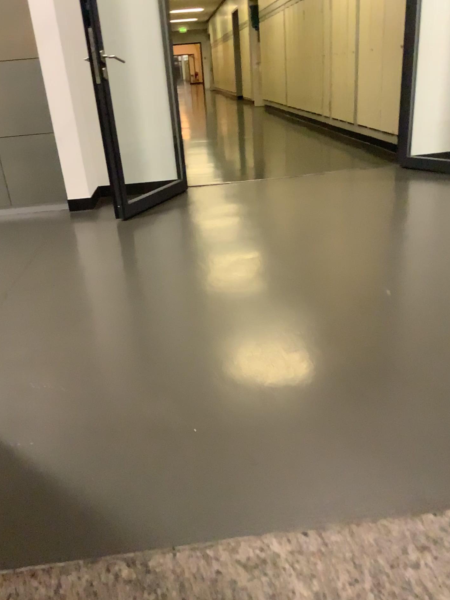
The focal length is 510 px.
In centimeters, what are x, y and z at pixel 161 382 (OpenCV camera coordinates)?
(-21, 27, 168)

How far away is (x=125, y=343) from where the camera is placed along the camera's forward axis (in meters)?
1.94

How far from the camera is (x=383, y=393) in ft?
5.03

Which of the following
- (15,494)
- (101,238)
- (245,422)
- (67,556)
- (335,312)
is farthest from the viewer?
(101,238)

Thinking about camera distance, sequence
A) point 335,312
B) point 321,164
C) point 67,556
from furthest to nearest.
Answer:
point 321,164 > point 335,312 > point 67,556

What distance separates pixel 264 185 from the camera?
4.23 meters

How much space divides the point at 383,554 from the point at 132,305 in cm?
151

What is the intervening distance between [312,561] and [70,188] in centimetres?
344

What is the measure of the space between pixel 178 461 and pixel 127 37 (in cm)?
354

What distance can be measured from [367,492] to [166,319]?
114cm

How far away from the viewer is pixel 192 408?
5.06 ft

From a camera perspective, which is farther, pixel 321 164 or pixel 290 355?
pixel 321 164

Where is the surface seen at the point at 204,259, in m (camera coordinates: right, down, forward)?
(-0.11, -0.21, 2.72)

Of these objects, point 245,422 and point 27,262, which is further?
point 27,262

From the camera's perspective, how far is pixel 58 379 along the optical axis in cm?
173

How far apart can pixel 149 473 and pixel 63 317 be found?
1.09m

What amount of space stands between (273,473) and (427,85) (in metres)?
4.04

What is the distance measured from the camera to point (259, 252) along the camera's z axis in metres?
2.78

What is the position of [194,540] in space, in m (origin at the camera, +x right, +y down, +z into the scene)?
(-0.06, 0.52, 1.10)

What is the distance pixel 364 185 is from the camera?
13.2 ft

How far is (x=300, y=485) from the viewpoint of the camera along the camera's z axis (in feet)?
4.02

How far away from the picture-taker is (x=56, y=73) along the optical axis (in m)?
3.67
